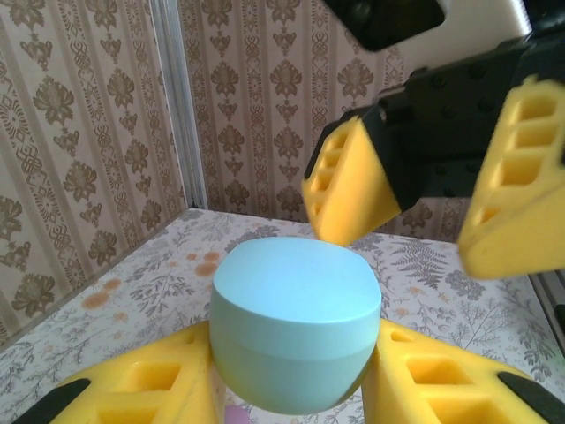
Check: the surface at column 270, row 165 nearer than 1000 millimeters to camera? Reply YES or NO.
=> YES.
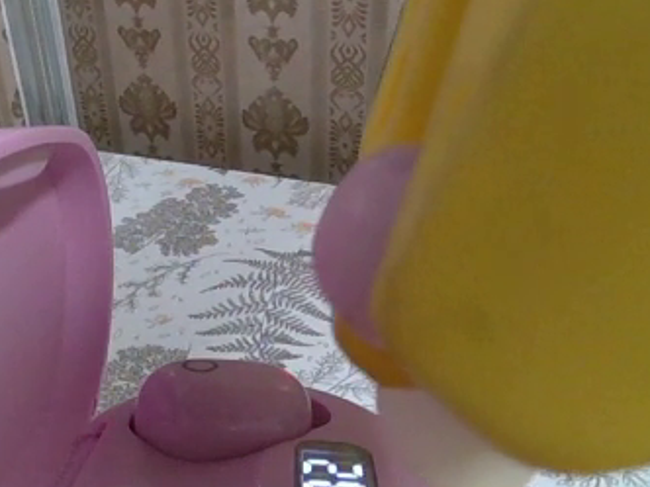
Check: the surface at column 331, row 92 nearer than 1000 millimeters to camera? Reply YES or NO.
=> YES.
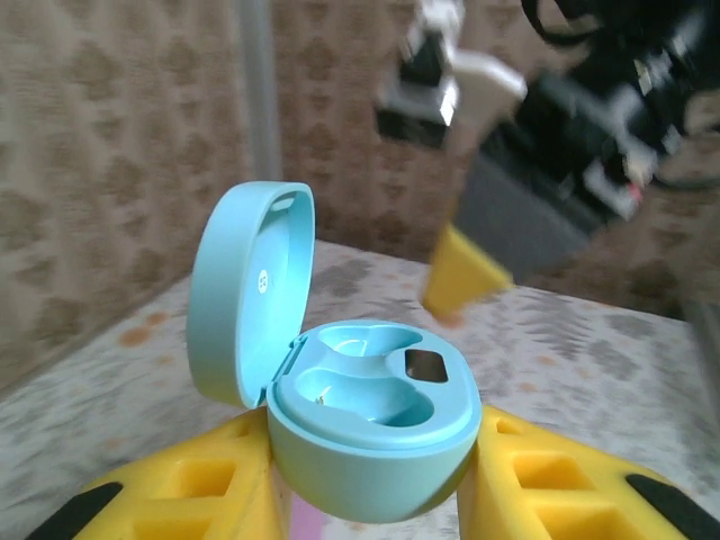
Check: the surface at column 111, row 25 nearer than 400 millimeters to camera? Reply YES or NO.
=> NO.
